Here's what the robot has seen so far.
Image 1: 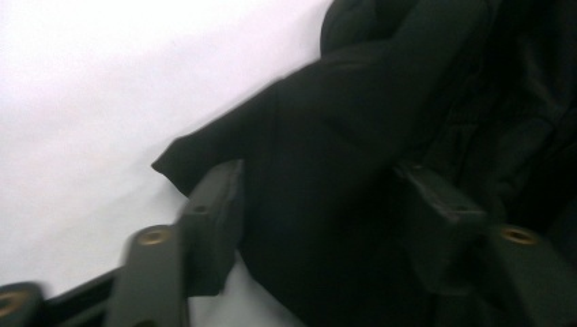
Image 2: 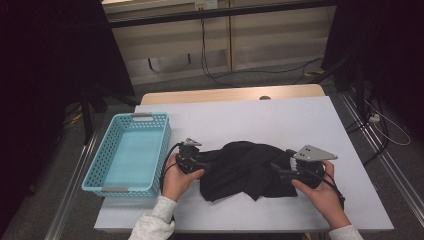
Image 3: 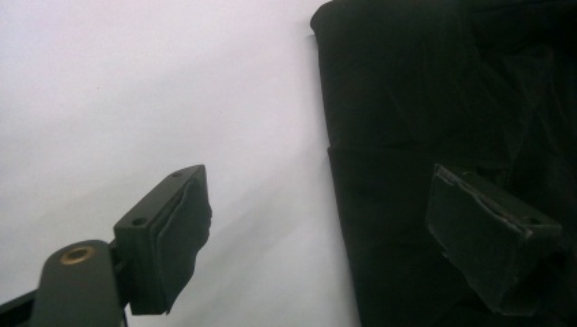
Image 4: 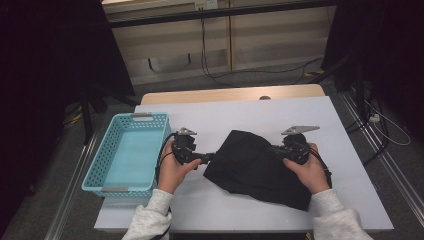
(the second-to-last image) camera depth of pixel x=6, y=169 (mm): 134
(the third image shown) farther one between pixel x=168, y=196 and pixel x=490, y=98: pixel x=490, y=98
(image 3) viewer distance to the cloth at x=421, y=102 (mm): 171
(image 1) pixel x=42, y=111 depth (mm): 115
